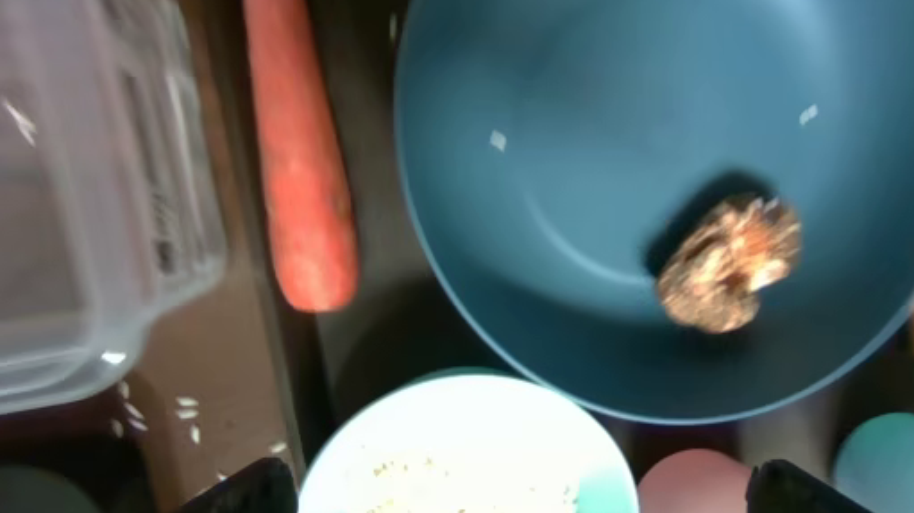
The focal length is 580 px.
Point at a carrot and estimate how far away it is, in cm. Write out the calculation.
Location: (301, 161)
Edges: (260, 140), (334, 131)
Size in the image = sqrt((334 - 260)^2 + (140 - 131)^2) = 75 px
True size: about 2.4 cm
Depth = focal length * true size / size in the image = 580 * 2.4 / 75 = 18.6 cm
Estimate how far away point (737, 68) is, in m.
0.232
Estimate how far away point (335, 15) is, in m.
0.210
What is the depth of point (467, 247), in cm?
20.6
